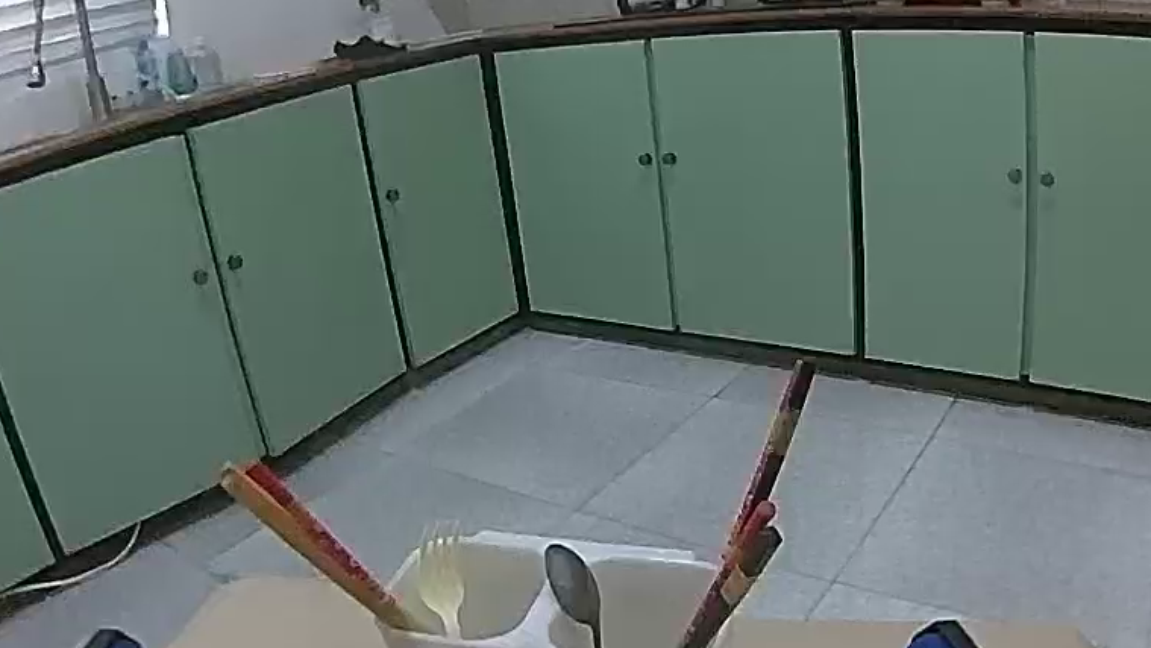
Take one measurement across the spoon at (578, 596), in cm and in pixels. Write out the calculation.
Physical size: about 4.9 cm
Edges: (552, 543), (601, 641)
Apparent size = sqrt((601 - 552)^2 + (641 - 543)^2) = 110 px
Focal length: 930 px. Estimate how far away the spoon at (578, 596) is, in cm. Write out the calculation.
Distance = focal length * physical size / apparent size = 930 * 4.9 / 110 = 41.4 cm
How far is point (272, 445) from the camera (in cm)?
189.1
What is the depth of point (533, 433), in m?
1.956
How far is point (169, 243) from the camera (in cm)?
164.4
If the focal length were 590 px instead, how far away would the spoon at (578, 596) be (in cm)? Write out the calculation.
Distance = focal length * physical size / apparent size = 590 * 4.9 / 110 = 26.3 cm
